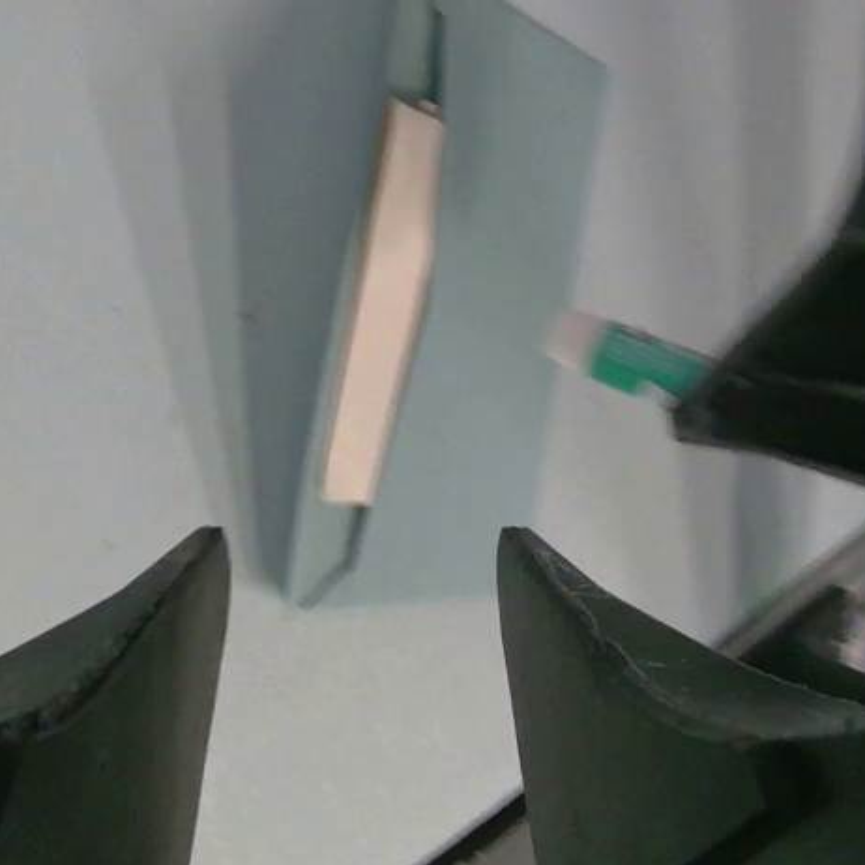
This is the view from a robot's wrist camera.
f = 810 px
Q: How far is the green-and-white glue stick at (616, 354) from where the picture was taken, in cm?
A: 24.1
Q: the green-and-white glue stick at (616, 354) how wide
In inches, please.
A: 0.7
